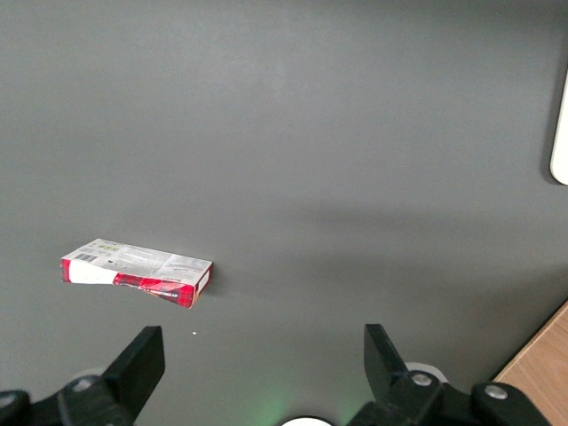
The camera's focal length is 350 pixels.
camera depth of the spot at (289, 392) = 27.1 inches
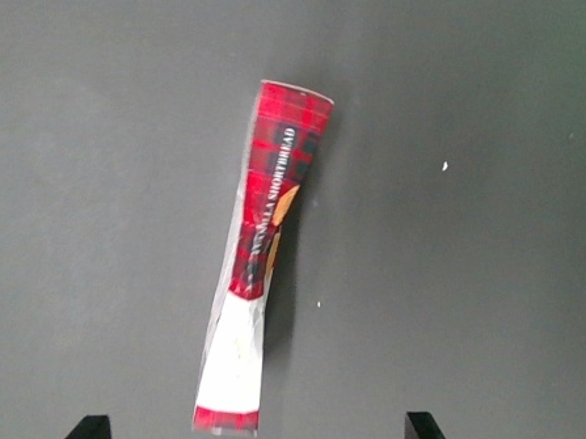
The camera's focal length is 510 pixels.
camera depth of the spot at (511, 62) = 16.2 inches
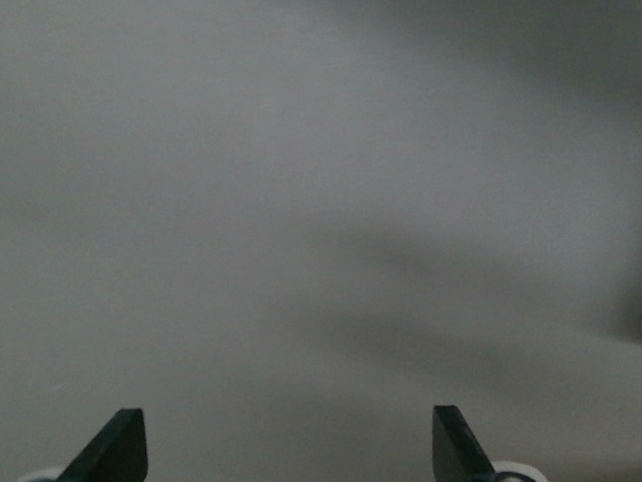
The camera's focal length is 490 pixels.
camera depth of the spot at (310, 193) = 19.7 inches
